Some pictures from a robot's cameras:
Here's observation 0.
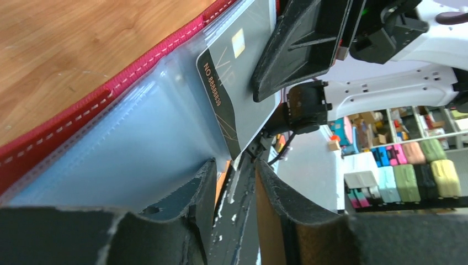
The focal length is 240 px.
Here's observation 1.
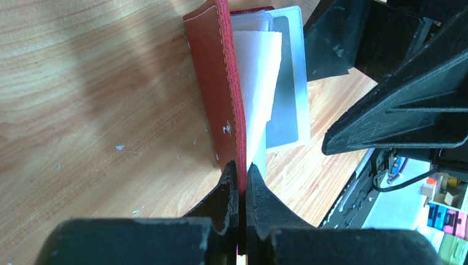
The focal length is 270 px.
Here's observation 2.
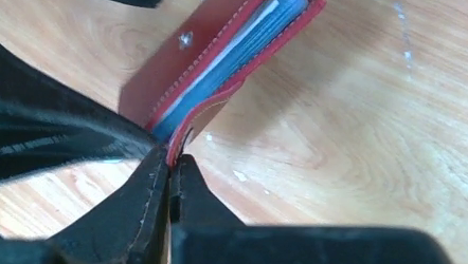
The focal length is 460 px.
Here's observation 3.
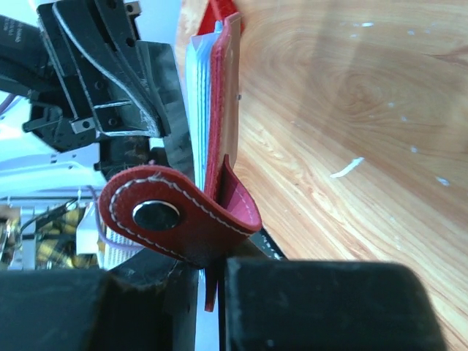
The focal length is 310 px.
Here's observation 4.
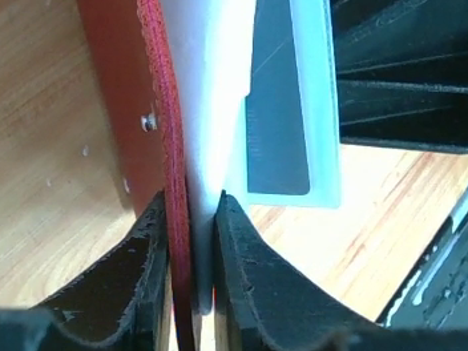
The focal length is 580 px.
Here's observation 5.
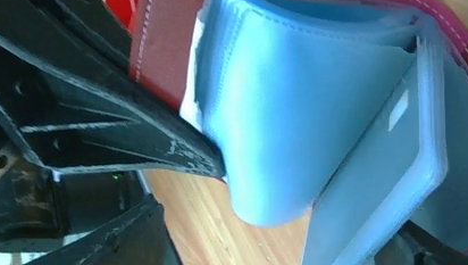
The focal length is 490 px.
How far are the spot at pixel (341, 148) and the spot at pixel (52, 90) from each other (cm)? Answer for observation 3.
28.4 centimetres
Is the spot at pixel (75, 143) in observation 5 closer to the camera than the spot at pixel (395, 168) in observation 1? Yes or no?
Yes
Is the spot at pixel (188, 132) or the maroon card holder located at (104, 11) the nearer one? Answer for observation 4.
The spot at pixel (188, 132)
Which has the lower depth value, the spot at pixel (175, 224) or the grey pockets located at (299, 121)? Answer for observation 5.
The grey pockets located at (299, 121)
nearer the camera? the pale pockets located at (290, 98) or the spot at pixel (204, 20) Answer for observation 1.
The spot at pixel (204, 20)
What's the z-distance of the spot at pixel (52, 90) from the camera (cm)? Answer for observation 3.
31.0 centimetres
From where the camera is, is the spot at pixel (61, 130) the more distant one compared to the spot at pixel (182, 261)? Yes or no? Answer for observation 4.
Yes
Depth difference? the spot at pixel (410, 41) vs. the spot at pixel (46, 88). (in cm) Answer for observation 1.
4.0 centimetres
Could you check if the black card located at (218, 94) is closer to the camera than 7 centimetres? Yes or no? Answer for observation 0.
No
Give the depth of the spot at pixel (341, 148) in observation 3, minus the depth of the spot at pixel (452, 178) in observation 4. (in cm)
-13.1 centimetres
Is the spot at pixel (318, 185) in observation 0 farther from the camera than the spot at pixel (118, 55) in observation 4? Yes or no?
Yes
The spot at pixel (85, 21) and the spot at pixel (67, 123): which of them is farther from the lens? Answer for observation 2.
The spot at pixel (85, 21)
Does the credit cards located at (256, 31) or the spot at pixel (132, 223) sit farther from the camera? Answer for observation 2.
The credit cards located at (256, 31)
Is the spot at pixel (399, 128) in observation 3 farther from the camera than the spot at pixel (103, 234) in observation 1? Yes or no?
Yes
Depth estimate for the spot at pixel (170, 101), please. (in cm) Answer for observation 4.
11.3 centimetres
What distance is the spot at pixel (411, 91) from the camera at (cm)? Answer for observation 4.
16.2 centimetres
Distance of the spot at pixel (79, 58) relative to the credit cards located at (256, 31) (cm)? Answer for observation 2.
15.0 centimetres
